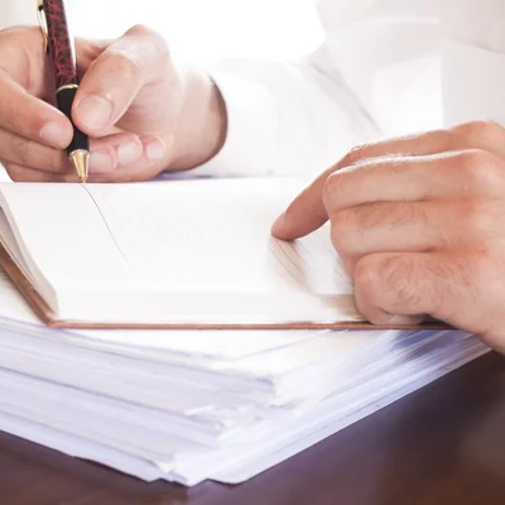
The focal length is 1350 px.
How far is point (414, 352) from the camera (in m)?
0.645
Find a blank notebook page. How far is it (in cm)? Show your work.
Position in the image: (169, 240)
Edges: (15, 227), (336, 255)
Size in the image = √((336 − 15)² + (255 − 227)²) = 322 px
Actual size ≈ 16.0 cm
Depth = focal length × actual size / size in the image = 1350 × 16.0 / 322 = 67.1 cm
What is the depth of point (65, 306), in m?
0.598
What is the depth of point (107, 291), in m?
0.612
